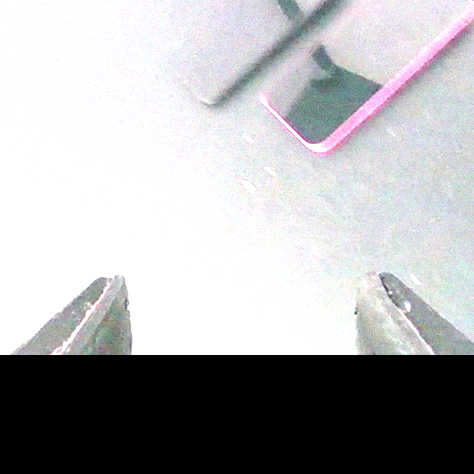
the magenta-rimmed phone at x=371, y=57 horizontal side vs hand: Right
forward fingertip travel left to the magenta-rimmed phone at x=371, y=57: 0.278 m
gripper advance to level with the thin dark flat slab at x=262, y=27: 0.345 m
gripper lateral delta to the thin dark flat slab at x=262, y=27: Right: 0.017 m
